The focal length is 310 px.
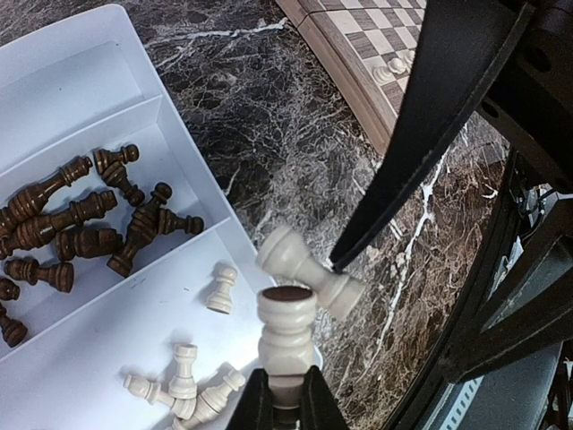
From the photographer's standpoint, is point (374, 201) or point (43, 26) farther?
point (43, 26)

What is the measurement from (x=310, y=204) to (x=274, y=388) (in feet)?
0.52

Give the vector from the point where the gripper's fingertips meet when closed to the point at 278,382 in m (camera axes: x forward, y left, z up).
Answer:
(-0.014, 0.002, 0.007)

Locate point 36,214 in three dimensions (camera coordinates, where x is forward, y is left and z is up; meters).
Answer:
(0.133, 0.134, 0.001)

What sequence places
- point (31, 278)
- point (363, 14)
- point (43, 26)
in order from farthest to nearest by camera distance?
point (363, 14) > point (43, 26) > point (31, 278)

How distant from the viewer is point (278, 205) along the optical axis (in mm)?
212

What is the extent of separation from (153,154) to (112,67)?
0.07 m

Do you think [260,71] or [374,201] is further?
[260,71]

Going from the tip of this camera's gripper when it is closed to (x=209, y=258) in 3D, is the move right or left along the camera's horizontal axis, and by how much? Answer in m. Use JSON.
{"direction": "left", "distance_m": 0.045}

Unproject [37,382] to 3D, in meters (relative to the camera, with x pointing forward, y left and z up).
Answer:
(0.121, 0.141, -0.097)

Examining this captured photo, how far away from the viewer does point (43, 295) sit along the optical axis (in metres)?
0.13

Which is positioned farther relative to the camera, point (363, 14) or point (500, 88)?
point (363, 14)

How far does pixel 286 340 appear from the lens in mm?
79

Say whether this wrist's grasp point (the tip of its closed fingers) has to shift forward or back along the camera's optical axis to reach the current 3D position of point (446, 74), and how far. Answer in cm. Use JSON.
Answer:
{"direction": "back", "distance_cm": 4.0}

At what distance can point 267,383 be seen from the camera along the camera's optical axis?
0.264 feet

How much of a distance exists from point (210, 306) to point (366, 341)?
0.13 m

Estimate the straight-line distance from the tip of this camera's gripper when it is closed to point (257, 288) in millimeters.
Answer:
94

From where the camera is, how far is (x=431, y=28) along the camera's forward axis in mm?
51

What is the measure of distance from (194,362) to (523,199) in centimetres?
52.0

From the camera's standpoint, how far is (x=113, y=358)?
14.7cm

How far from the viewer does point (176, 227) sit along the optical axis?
0.17 m

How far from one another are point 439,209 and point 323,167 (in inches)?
5.83

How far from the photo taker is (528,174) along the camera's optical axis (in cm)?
39.5

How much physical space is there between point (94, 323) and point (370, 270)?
0.20m

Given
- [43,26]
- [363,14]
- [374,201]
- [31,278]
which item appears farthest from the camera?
[363,14]

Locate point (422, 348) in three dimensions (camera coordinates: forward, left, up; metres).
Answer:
(0.251, -0.135, -0.125)

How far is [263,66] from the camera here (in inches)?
9.02
